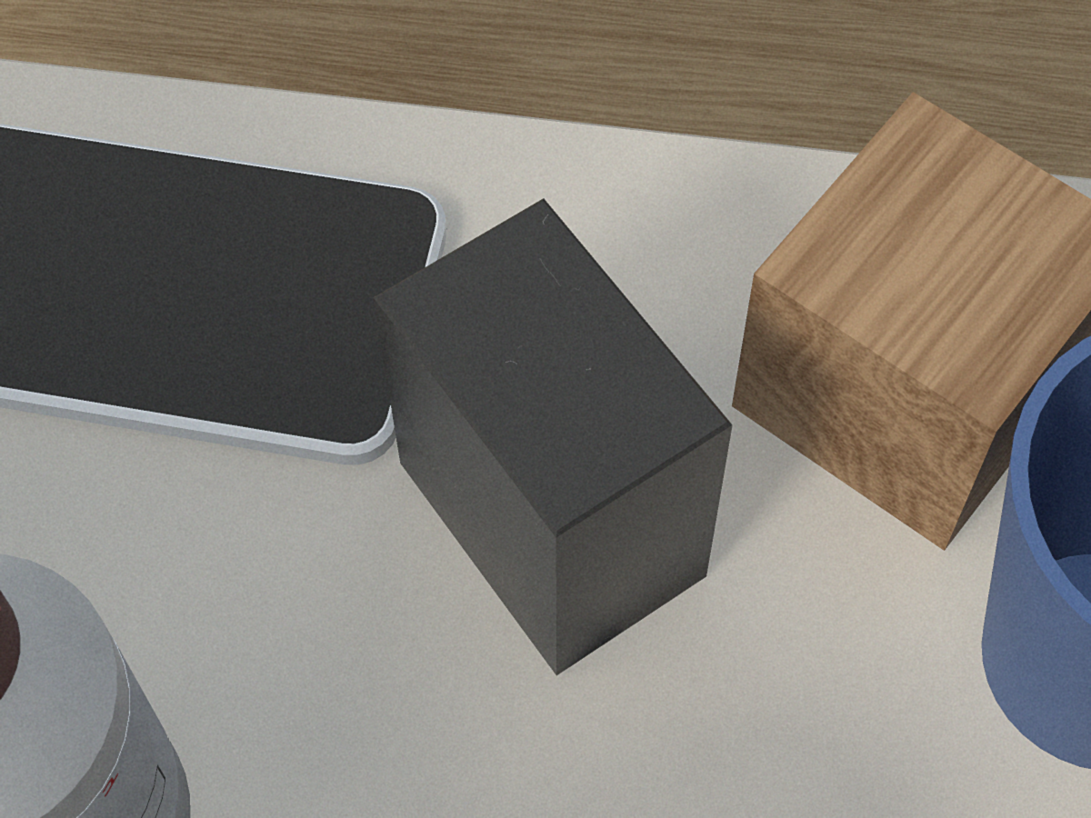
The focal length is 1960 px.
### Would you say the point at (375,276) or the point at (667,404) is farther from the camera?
The point at (375,276)

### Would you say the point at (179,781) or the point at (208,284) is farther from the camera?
The point at (208,284)

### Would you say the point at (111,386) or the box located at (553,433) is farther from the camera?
The point at (111,386)

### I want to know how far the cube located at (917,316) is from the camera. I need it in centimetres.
38.7 cm

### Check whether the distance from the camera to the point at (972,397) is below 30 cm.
No

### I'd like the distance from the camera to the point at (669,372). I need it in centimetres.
36.3 cm

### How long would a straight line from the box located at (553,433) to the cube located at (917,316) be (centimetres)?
8.1 cm

